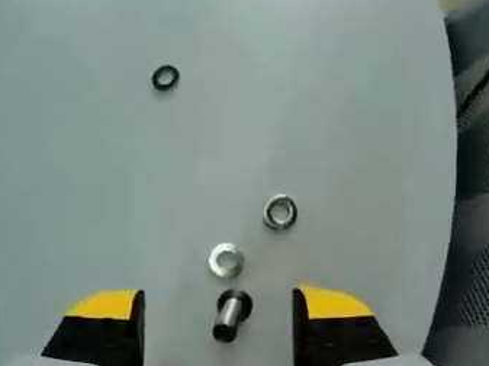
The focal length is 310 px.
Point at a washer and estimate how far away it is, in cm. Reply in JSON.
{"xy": [227, 262], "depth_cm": 16.6}
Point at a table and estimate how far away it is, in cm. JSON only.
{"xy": [92, 76], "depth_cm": 21.6}
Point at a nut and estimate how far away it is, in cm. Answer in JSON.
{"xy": [277, 214], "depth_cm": 17.0}
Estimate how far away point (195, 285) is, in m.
0.165
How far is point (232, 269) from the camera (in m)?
0.165
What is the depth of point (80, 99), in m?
0.212
